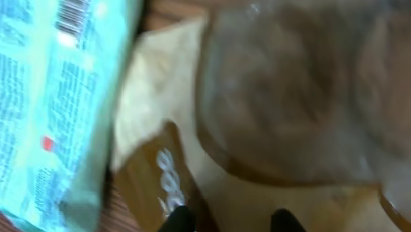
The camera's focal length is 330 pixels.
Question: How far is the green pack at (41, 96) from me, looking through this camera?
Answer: 13.8 cm

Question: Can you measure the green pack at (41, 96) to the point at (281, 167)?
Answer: 10.0 cm

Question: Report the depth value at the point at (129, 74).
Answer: 13.3 cm

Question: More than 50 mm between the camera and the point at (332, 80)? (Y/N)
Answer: Y

